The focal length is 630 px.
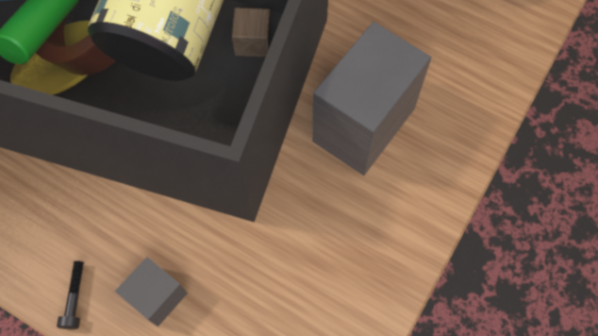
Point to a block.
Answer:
(368,97)

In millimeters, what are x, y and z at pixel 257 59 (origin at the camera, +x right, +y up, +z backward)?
(-35, 93, -554)

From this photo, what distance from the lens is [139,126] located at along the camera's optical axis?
0.400 m

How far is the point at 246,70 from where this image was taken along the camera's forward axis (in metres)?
0.550

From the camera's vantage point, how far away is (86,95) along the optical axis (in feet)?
1.779

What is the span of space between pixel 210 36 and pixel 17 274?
24.8 cm

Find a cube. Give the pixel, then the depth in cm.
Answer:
[251,32], 53.0 cm

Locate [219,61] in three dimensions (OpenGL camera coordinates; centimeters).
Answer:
(-6.8, 9.1, -55.4)

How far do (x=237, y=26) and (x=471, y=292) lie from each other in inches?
35.47

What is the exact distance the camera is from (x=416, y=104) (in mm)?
539

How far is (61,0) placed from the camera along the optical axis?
1.611 ft

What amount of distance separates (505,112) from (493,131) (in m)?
0.022

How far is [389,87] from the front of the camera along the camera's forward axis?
45.1cm

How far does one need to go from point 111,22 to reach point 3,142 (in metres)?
0.173

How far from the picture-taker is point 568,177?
134.5 centimetres

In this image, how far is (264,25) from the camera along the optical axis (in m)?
0.532
